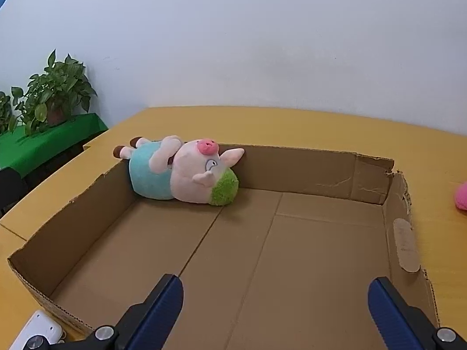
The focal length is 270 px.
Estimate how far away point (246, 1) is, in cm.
71.3
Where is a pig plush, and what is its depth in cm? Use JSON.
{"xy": [168, 168], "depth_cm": 37.8}
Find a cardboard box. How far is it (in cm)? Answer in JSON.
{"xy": [276, 269], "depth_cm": 32.2}
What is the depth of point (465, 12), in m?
0.56
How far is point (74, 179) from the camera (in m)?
0.52
